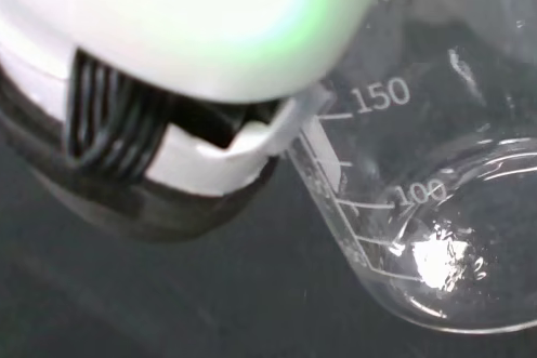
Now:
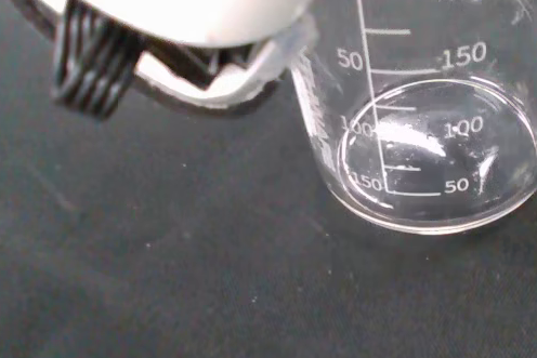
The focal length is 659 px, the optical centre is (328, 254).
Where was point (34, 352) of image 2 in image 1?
out of view
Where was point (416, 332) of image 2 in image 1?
out of view
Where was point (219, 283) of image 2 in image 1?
out of view
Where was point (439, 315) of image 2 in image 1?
out of view
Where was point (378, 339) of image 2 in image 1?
out of view
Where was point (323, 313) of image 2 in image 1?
out of view
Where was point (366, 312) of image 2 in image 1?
out of view
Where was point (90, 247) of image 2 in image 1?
out of view
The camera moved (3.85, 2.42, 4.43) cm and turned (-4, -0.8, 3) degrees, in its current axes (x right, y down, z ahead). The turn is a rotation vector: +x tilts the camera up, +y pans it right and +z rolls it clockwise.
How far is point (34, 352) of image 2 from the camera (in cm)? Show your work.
Same point in image 1: out of view, so can't triangulate
Depth ≈ 16.9 cm
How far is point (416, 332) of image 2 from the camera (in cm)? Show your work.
Same point in image 1: out of view, so can't triangulate
Depth ≈ 15.4 cm
